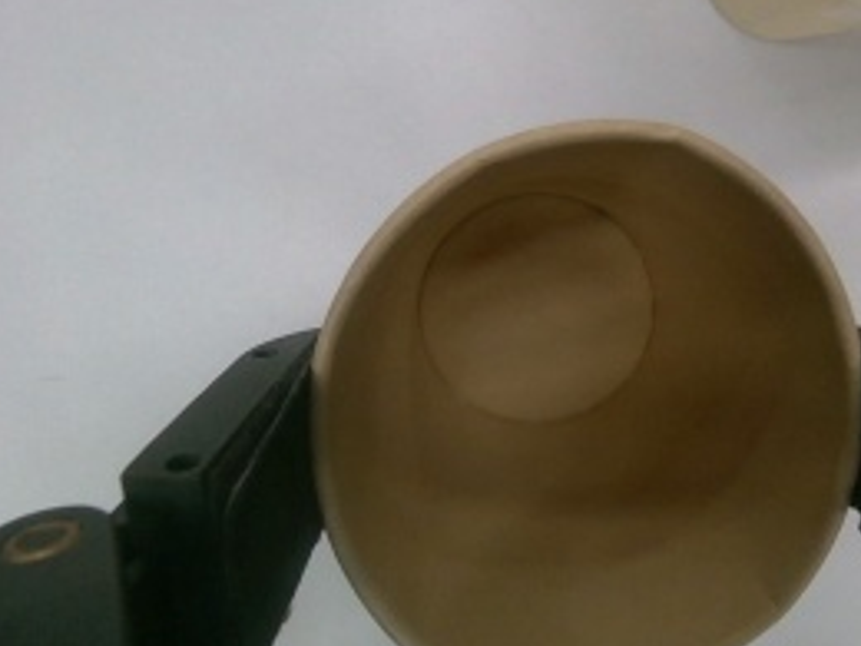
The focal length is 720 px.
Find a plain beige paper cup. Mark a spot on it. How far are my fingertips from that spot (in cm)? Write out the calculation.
Where the fingertips would meet: pixel (578, 376), depth ≈ 11.4 cm
Plain beige paper cup: pixel (587, 366), depth ≈ 16.5 cm
Ahead = object depth - fingertip depth = 16.5 - 11.4 = 5.1 cm
Right of the fingertips ≈ 0.7 cm
Down from the fingertips ≈ 0.1 cm
Total distance = sqrt(ahead^2 + right^2 + down^2) = sqrt(5.1^2 + 0.7^2 + 0.1^2) = 5.1 cm
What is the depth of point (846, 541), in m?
0.270
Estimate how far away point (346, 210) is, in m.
0.225
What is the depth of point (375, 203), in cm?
22.6
